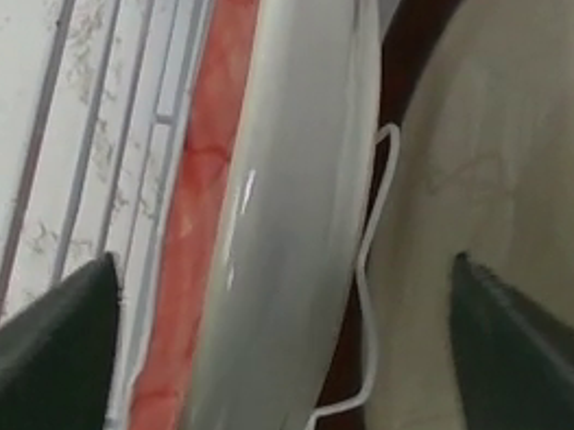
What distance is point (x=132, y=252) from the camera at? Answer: Around 32.7 cm
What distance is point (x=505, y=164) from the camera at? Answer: Around 23.0 cm
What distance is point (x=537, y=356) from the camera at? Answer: Around 10.0 cm
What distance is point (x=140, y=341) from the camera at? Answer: Around 31.8 cm
